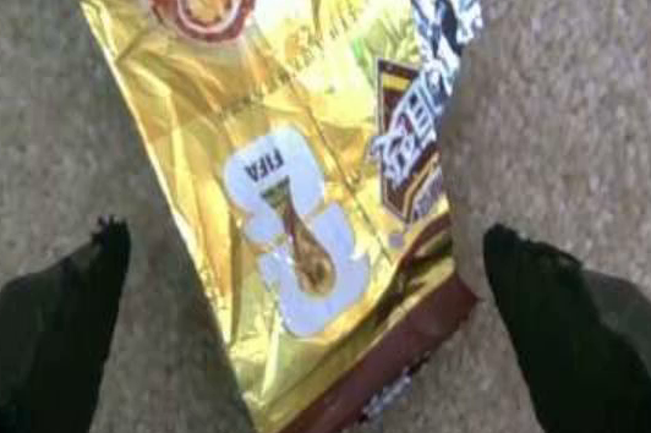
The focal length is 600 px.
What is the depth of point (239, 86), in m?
0.117
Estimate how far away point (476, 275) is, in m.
0.137
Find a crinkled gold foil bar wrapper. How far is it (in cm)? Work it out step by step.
Location: (279, 130)
Endpoints: (146, 151), (480, 6)
Size in pixels = √((480 - 146)² + (151 - 6)²) = 364 px
Actual size ≈ 7.0 cm
Depth = focal length × actual size / size in pixels = 600 × 7.0 / 364 = 11.5 cm
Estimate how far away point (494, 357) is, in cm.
13.6
